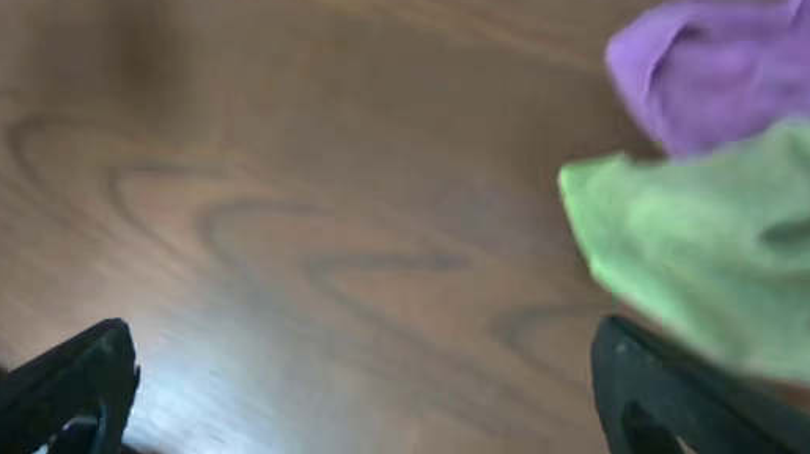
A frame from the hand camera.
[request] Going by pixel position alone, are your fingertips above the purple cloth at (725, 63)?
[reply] no
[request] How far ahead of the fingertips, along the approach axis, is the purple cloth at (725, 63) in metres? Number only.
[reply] 0.278
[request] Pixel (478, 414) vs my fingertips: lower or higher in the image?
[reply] lower
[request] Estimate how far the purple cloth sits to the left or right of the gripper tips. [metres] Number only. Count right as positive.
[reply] 0.253
